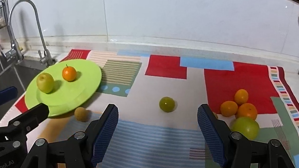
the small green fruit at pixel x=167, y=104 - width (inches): 1.3
